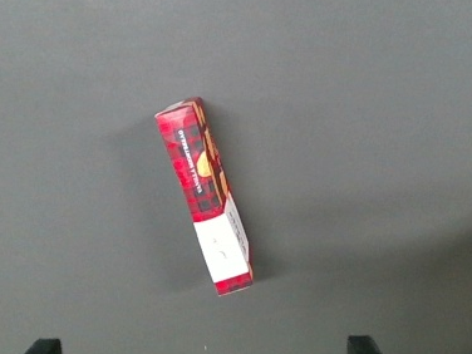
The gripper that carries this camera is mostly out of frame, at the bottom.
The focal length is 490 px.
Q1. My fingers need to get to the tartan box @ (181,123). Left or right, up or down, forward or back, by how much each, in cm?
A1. Left 4.4 cm; up 5.6 cm; forward 35.9 cm.

